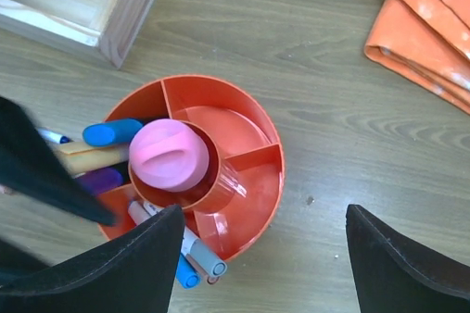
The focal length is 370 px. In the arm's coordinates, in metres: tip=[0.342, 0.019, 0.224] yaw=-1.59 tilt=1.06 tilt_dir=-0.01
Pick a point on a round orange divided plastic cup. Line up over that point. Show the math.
Round orange divided plastic cup: at (229, 209)
Where the gripper would land: (272, 223)
Offset right in the picture: about -0.040 m
Offset up in the picture: about 0.014 m
Picture right, in the arm's axes = (cos(yaw), sin(yaw)) = (cos(-1.59), sin(-1.59)) = (-0.019, -1.000)
Picture up, in the arm's axes = (-sin(yaw), cos(yaw)) = (1.000, -0.019)
Move = offset right * picture right + offset up * picture up = -0.040 * (-0.019, -1.000) + 0.014 * (1.000, -0.019) = (0.015, 0.040) m
Target = tip + move = (0.342, 0.019) + (0.015, 0.040) = (0.357, 0.059) m
Length of the move = sqrt(0.015^2 + 0.040^2) = 0.043 m
Lined up to begin with (within 0.02 m)? 0.043 >= 0.02, so no
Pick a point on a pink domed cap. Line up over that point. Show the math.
Pink domed cap: at (169, 156)
Where the gripper would land: (272, 223)
Offset right in the picture: about -0.057 m
Offset up in the picture: about 0.035 m
Picture right, in the arm's axes = (cos(yaw), sin(yaw)) = (cos(-1.59), sin(-1.59)) = (-0.019, -1.000)
Picture up, in the arm's axes = (-sin(yaw), cos(yaw)) = (1.000, -0.019)
Move = offset right * picture right + offset up * picture up = -0.057 * (-0.019, -1.000) + 0.035 * (1.000, -0.019) = (0.036, 0.056) m
Target = tip + move = (0.342, 0.019) + (0.036, 0.056) = (0.378, 0.075) m
Length of the move = sqrt(0.036^2 + 0.056^2) = 0.067 m
Lined up to begin with (within 0.02 m)? 0.067 >= 0.02, so no
